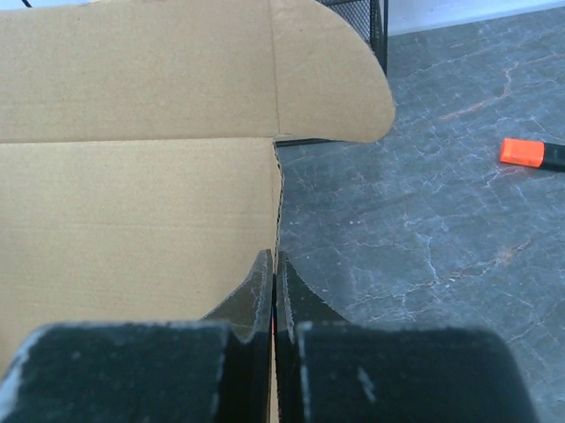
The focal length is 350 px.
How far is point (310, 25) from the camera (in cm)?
12.6
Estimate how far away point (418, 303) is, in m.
0.289
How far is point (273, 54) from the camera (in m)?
0.134
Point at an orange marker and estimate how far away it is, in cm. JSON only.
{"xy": [538, 154], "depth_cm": 31.7}
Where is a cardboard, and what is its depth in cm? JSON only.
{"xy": [144, 109], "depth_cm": 15.9}
